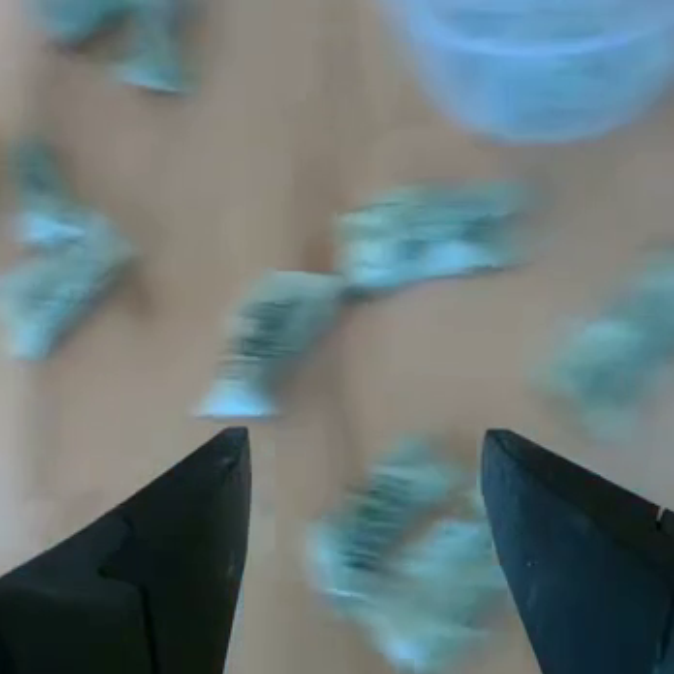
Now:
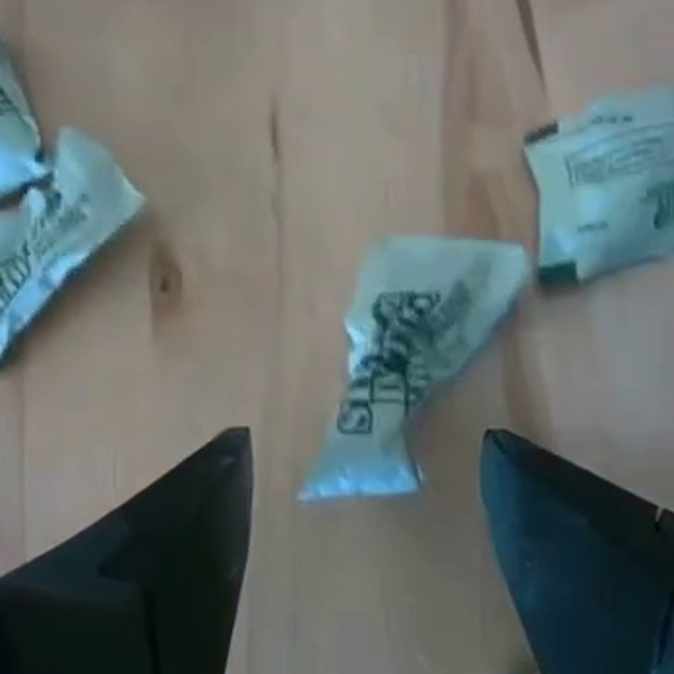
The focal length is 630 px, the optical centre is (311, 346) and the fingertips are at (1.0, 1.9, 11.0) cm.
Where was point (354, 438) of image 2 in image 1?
[231, 382]
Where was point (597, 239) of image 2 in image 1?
[376, 271]
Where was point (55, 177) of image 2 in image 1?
[86, 237]
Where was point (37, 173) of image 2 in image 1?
[76, 234]
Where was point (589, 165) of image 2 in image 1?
[375, 231]
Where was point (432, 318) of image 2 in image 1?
[287, 317]
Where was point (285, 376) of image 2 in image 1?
[207, 356]
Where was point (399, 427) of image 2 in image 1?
[259, 376]
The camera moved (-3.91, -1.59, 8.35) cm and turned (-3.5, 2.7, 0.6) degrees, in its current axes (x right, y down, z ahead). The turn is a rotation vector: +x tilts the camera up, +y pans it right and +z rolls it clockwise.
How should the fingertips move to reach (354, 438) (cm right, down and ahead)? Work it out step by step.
In image 1: (231, 382)
Lens distortion: small
With the camera's turn undone = (231, 382) rotated by (3.5, -2.7, -0.6) degrees = (201, 345)
Parallax in x = 201 - 354 = -153 px
Pixels from centre = 201 - 311 = -110 px
Depth = (focal length · move right - pixels from centre · move ahead) / parallax = (630 · (-3.91) - (-110) · 8.35) / (-153) = (-2463.3 - (-918.5)) / (-153) = -1544.8 / (-153) = 10.1 cm
Right of the camera = (x - centre x) · depth / focal length = (354 - 311) · 10.1 / 630 = 0.7 cm
Down from the camera = (y - centre y) · depth / focal length = (438 - 346) · 10.1 / 630 = 1.5 cm
From the fingertips = (right, down, depth) - fingertips = (0.7, 1.5, 10.1) - (1.0, 1.9, 11.0) = (-0.3, -0.4, -0.9) cm
Between the fingers? yes
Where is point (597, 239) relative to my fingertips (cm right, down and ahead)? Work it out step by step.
In image 1: (376, 271)
Lens distortion: small
With the camera's turn undone = (376, 271) rotated by (3.5, -2.7, -0.6) degrees = (346, 231)
Parallax in x = 346 - 597 = -251 px
Pixels from centre = 346 - 311 = 35 px
Depth = (focal length · move right - pixels from centre · move ahead) / parallax = (630 · (-3.91) - 35 · 8.35) / (-251) = (-2463.3 - 292.25) / (-251) = -2755.55 / (-251) = 11.0 cm
Right of the camera = (x - centre x) · depth / focal length = (597 - 311) · 11.0 / 630 = 5.0 cm
Down from the camera = (y - centre y) · depth / focal length = (239 - 346) · 11.0 / 630 = -1.9 cm
From the fingertips = (right, down, depth) - fingertips = (5.0, -1.9, 11.0) - (1.0, 1.9, 11.0) = (4.0, -3.8, 0.0) cm
Between the fingers? no
